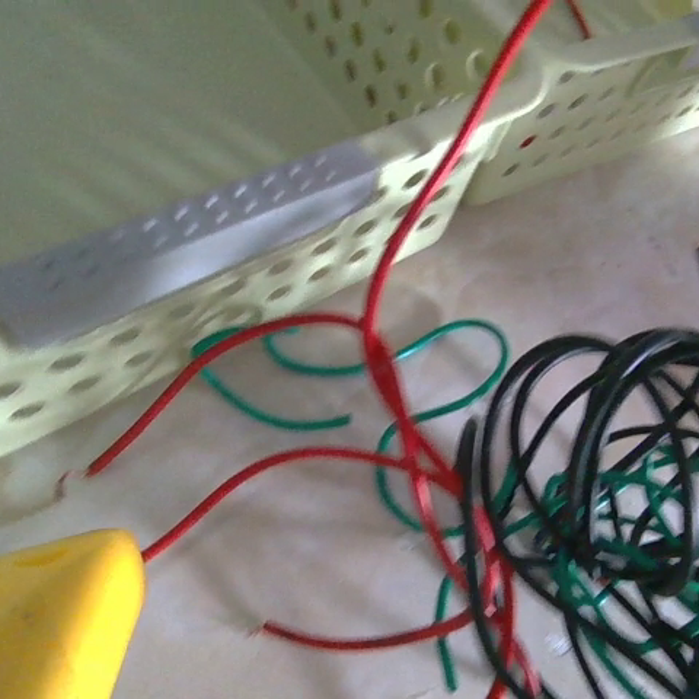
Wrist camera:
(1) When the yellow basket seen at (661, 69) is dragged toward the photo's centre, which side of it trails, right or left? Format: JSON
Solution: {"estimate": "right"}
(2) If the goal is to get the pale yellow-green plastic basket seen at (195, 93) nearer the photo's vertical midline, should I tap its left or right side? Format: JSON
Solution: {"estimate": "left"}
